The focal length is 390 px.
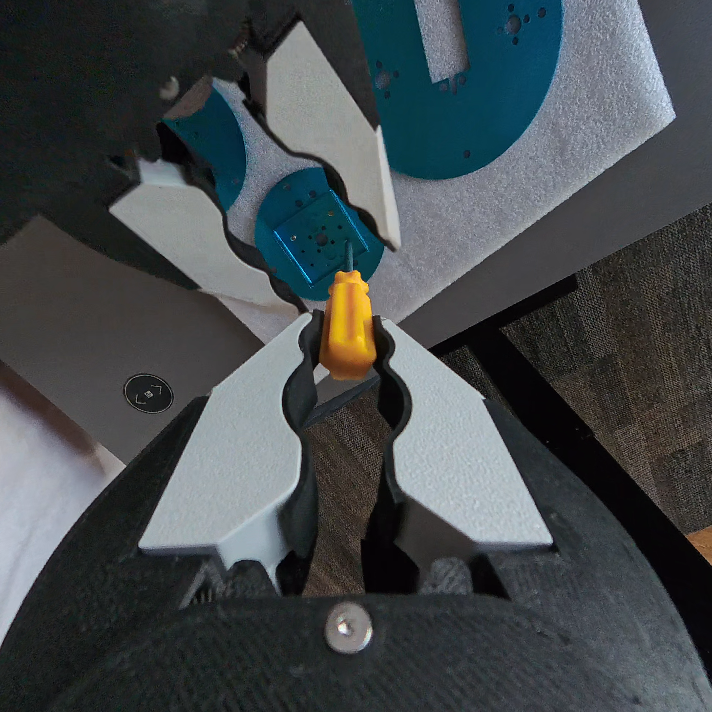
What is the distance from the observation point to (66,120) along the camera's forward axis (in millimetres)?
56

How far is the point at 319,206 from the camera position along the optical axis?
0.765ft

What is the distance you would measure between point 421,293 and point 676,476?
5.319 ft

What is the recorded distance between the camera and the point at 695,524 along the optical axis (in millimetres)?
1514

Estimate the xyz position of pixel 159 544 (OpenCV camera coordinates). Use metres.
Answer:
(-0.032, 0.030, 0.064)

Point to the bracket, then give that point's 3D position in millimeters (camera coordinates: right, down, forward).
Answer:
[317, 240], at (-24, -72, 243)

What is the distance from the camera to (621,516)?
49.1 cm

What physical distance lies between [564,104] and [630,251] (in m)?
0.97

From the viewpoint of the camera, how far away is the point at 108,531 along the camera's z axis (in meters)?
0.07

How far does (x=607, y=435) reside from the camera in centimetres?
127.5

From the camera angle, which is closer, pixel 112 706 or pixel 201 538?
pixel 112 706

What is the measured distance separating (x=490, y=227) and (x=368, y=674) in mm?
250

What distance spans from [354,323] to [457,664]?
95mm

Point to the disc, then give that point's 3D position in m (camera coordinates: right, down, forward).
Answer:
[291,210], at (-0.038, -0.088, 0.236)

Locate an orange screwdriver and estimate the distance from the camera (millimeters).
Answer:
(345, 352), 118 millimeters

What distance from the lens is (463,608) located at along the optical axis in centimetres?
5.2

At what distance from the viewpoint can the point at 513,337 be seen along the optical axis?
1.08 meters

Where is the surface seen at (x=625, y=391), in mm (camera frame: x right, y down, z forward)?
(818, 104, 1197)
